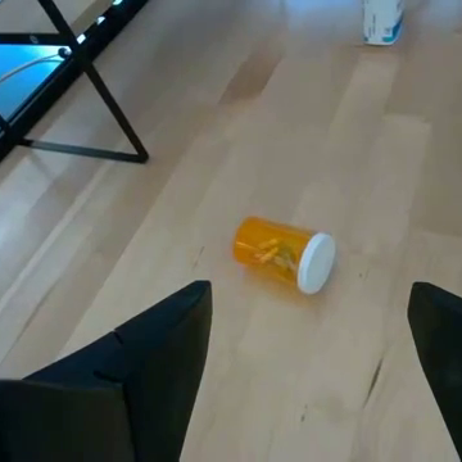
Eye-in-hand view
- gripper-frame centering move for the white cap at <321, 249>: 2.4 centimetres right, 5.6 centimetres down.
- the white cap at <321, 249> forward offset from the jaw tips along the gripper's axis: 18.0 centimetres.
